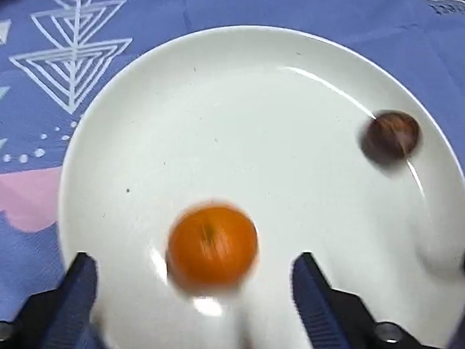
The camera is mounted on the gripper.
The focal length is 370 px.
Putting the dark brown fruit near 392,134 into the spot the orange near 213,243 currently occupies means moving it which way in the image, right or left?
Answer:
left
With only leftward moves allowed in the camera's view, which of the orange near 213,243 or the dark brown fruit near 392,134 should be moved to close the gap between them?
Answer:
the dark brown fruit
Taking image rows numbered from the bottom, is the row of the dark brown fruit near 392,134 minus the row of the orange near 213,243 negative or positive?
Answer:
positive
